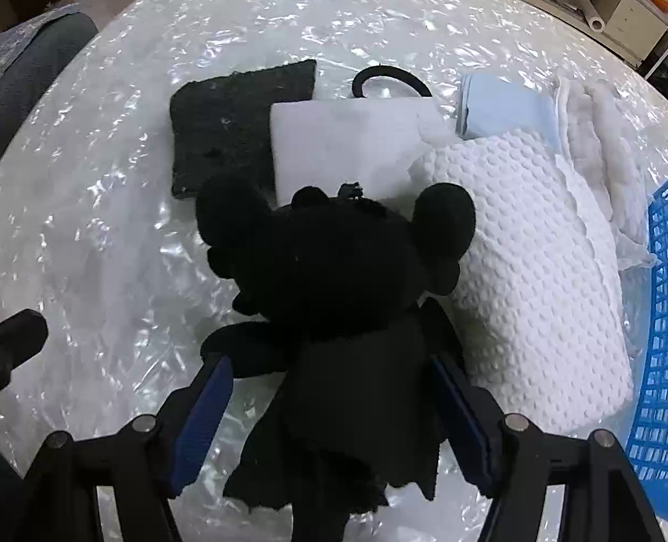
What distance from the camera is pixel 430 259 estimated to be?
0.339 ft

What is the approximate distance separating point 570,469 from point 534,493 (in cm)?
1.7

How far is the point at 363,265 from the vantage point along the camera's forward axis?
0.096m

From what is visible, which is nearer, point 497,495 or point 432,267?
point 497,495

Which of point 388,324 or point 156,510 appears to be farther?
point 388,324

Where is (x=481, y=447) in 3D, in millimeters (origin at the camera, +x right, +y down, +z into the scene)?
(34, 41, 63)

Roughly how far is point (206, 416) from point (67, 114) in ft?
0.786

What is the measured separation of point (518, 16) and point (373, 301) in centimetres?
29.5

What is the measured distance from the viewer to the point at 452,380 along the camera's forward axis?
0.289 feet

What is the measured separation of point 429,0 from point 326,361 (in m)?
0.277

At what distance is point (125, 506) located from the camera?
0.138 ft

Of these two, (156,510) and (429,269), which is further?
(429,269)

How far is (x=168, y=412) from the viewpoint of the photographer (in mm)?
70

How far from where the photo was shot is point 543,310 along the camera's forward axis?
97mm

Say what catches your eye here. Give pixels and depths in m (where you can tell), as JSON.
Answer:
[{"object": "black hair ring", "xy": [390, 82]}, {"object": "white knobbly towel", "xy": [533, 270]}, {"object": "white foam block", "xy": [343, 146]}, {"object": "shiny white table", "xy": [112, 172]}, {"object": "black plush toy", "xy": [333, 270], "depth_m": 0.096}, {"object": "light blue cloth", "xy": [506, 105]}]

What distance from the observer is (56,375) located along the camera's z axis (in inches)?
4.83

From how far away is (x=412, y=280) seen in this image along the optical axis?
100 millimetres

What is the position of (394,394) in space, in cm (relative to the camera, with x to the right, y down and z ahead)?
(1.7, 3.6, 9.0)
